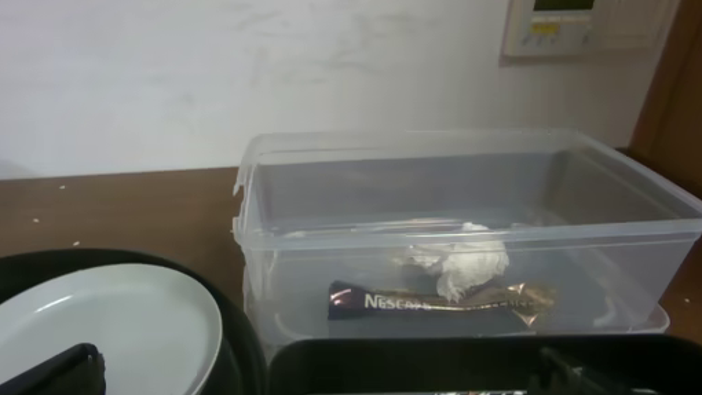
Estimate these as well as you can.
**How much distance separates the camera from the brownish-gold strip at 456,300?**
about 32.6 cm

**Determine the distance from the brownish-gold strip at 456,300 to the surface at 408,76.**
about 36.9 cm

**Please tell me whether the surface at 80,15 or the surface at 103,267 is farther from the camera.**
the surface at 80,15

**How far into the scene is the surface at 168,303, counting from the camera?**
about 33.9 cm

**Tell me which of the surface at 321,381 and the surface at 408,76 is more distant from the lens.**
the surface at 408,76

